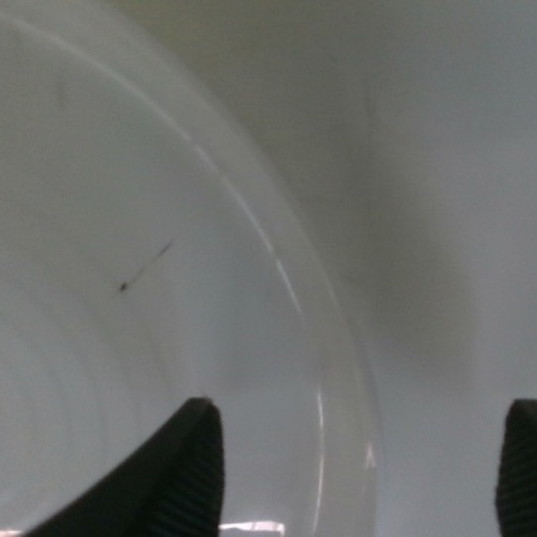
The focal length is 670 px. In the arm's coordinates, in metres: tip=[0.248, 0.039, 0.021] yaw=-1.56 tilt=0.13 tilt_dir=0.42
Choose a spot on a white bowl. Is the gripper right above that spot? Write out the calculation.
White bowl: at (88, 282)
Going straight down, the gripper lands at: (357, 428)
Offset right in the image ~ -0.051 m
Offset up in the image ~ 0.029 m
Image right, in the arm's axes = (cos(yaw), sin(yaw)) = (cos(-1.56), sin(-1.56)) = (0.011, -1.000)
Image up, in the arm's axes = (-sin(yaw), cos(yaw)) = (1.000, 0.011)
Move = offset right * image right + offset up * image up = -0.051 * (0.011, -1.000) + 0.029 * (1.000, 0.011) = (0.028, 0.051) m
Target = tip + move = (0.248, 0.039) + (0.028, 0.051) = (0.276, 0.090) m
Length of the move = sqrt(0.028**2 + 0.051**2) = 0.058 m
Lined up (within 0.02 m)? 0.058 >= 0.02, so no
